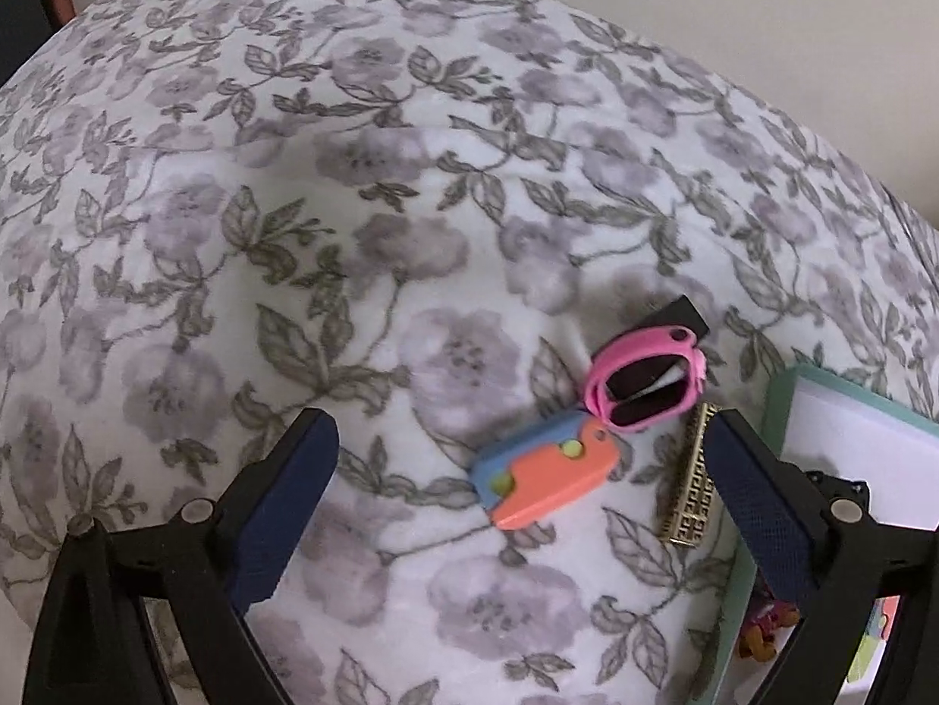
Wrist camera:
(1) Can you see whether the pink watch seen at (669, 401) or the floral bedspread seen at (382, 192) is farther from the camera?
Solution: floral bedspread
